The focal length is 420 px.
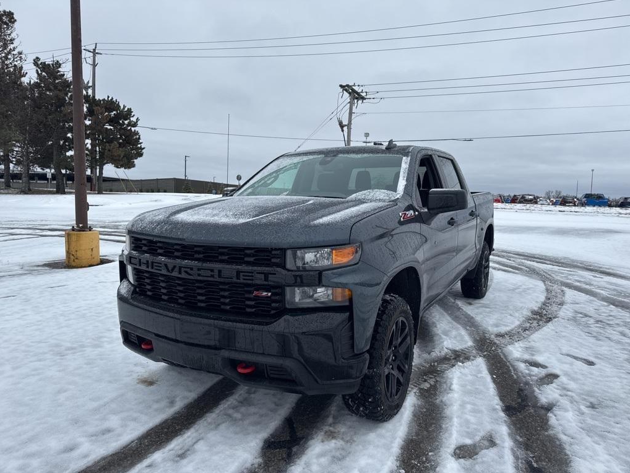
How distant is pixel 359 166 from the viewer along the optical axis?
3.53 m

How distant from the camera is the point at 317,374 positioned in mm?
2166

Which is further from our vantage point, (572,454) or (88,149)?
(88,149)

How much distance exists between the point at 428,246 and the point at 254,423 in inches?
67.8

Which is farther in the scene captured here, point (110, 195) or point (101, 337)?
point (110, 195)

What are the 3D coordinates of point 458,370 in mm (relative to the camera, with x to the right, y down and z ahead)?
(1135, 1062, 3317)

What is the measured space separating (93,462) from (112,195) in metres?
34.2

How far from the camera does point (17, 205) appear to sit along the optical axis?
24.6m

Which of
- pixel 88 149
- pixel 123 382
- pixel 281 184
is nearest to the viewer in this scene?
pixel 123 382

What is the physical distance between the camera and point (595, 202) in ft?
148

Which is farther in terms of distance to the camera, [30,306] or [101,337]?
[30,306]

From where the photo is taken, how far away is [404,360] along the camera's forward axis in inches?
106

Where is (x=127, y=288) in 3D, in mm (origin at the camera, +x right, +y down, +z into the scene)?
(-1238, 345, 2762)

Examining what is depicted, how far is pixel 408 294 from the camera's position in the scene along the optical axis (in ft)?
9.72

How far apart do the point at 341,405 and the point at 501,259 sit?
7.88 meters

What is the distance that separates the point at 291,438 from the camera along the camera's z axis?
237cm

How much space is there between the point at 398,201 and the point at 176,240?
1.48m

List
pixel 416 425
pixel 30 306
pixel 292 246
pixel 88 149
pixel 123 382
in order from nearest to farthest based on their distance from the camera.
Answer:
pixel 292 246 < pixel 416 425 < pixel 123 382 < pixel 30 306 < pixel 88 149

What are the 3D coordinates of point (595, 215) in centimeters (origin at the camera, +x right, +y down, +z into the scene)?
(1660, -123, 2474)

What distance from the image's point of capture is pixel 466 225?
4369 mm

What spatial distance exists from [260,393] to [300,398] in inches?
11.1

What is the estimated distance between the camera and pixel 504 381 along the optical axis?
314 cm

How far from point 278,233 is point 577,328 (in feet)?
12.7
